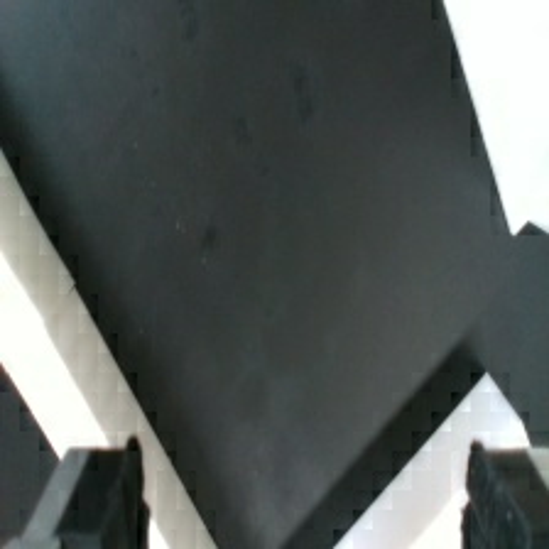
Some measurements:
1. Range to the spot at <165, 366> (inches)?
7.9 inches
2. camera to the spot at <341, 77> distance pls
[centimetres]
18.0 centimetres
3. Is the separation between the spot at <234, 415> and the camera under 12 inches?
yes
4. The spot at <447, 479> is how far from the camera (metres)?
0.193 metres
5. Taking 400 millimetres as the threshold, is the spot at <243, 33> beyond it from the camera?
no
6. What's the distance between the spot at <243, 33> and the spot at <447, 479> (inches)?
6.1 inches
